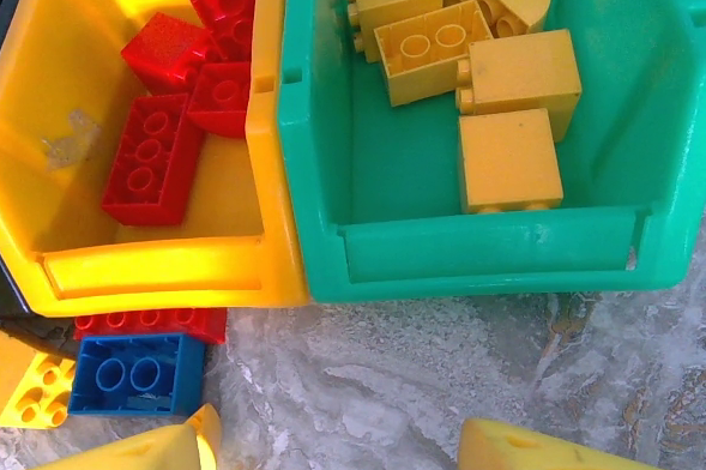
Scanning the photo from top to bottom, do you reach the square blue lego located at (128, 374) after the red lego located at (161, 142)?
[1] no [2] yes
[2] yes

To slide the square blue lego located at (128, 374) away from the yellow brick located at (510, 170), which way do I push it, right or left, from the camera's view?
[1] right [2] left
[2] left

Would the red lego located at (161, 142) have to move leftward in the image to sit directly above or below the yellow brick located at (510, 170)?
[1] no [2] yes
[1] no

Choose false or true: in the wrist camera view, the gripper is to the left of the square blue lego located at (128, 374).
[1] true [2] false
[2] false

